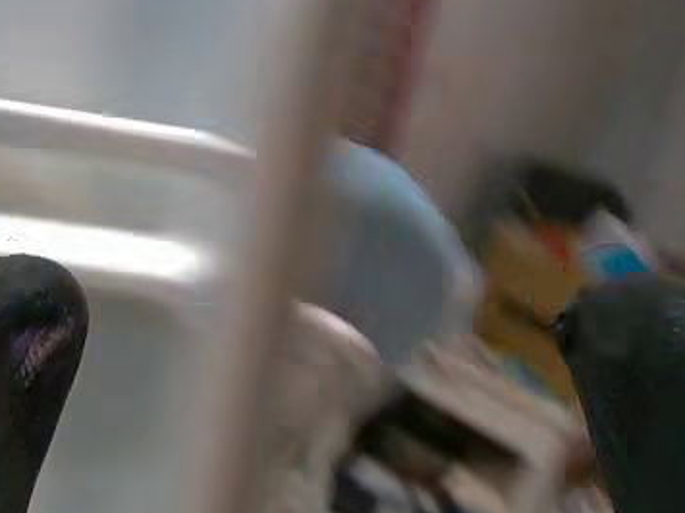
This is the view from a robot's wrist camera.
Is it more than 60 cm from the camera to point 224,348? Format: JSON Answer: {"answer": false}
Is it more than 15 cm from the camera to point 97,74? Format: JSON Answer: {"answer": true}
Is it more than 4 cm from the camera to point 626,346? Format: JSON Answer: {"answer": true}
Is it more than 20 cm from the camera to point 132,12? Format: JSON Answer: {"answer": true}
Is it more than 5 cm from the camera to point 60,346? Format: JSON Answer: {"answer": true}
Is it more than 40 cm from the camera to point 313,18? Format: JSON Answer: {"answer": false}
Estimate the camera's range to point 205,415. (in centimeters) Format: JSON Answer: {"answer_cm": 28.2}
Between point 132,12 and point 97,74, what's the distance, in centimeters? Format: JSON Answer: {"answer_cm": 2.5}
